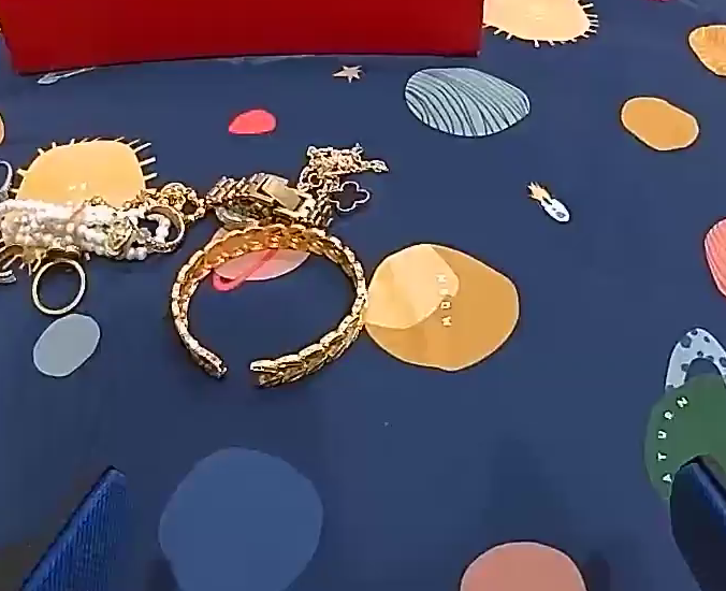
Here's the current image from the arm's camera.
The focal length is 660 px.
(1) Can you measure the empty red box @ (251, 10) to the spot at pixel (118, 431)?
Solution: Around 18.7 centimetres
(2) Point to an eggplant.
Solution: I can't see the eggplant here.
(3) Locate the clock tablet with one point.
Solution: There isn't a clock tablet in this view.
